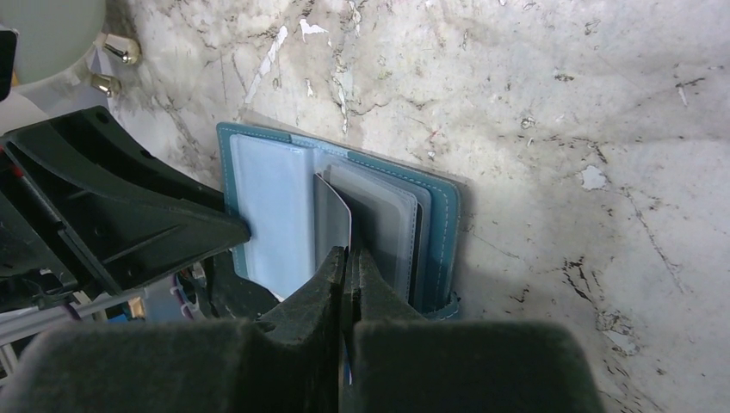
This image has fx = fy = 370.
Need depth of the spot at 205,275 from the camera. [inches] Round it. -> 14
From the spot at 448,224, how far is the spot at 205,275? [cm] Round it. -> 29
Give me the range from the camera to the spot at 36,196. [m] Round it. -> 0.19
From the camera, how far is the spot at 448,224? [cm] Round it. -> 13
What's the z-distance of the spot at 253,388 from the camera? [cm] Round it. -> 3
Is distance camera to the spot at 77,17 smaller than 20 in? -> Yes.
